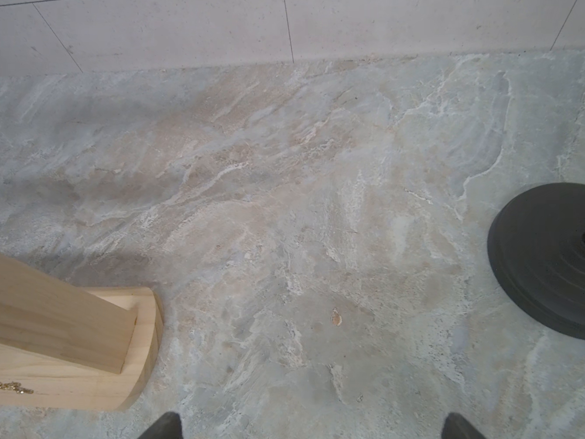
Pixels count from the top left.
How far off is the jewelry display stand at pixel (12, 337) from the hand's fingertips in cm?
Distance is 15.9 cm.

